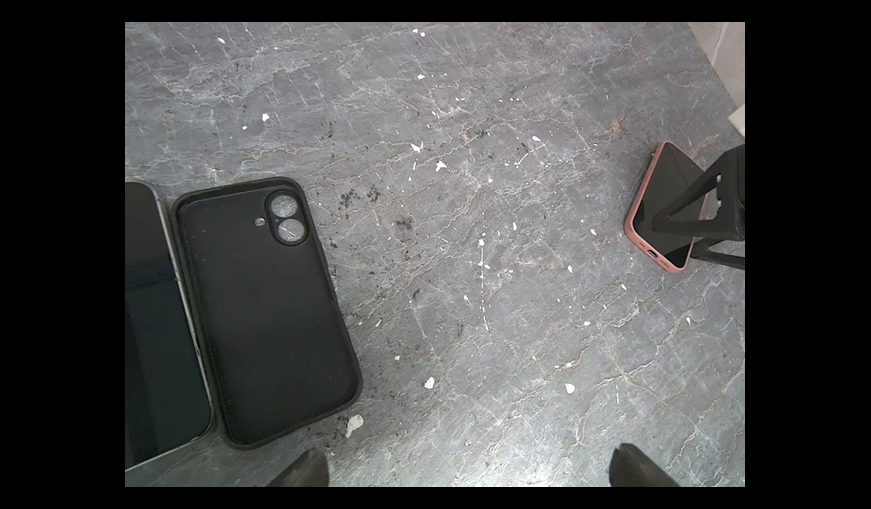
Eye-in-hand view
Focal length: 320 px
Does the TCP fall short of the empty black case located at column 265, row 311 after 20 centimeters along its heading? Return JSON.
{"result": false}
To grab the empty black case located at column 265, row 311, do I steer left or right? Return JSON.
{"result": "left"}
